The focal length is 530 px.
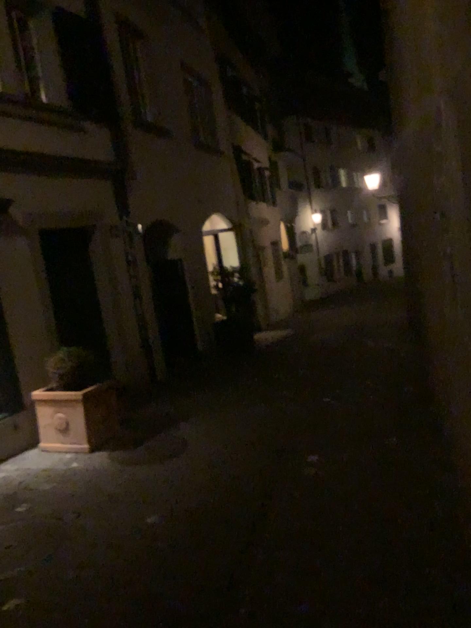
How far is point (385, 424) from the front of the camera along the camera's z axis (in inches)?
178

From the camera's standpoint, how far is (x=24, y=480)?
4.28 metres

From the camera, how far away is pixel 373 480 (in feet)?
11.4

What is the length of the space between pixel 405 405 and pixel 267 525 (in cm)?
233

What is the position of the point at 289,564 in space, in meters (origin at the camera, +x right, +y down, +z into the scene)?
(0.28, 1.32, 2.71)

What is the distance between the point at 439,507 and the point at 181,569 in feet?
4.81

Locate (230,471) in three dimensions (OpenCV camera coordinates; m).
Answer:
(-0.03, 1.25, 4.03)

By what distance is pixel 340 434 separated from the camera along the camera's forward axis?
4.49 m

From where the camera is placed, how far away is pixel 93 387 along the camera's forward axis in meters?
4.90

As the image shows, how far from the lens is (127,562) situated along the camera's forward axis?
2.91 m

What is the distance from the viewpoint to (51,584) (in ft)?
9.18

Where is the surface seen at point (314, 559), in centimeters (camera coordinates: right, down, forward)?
(41, 130, 271)

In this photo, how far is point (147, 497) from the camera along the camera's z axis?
3711 mm

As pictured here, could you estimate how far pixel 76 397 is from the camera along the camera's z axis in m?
4.76
